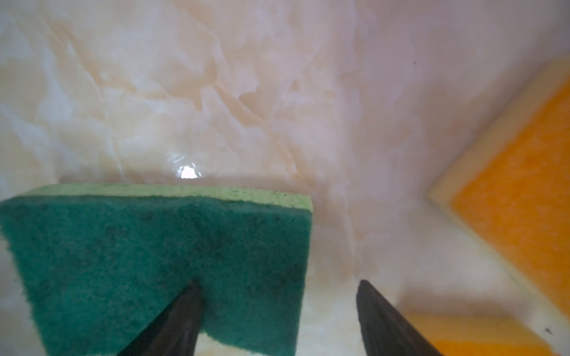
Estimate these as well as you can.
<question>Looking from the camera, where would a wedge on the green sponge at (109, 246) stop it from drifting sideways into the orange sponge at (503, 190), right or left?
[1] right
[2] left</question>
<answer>1</answer>
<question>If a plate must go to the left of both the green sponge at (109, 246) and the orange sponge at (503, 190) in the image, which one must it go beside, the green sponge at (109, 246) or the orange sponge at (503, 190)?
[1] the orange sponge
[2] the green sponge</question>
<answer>2</answer>
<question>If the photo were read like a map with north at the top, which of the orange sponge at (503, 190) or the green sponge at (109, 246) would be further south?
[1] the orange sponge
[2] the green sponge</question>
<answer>2</answer>
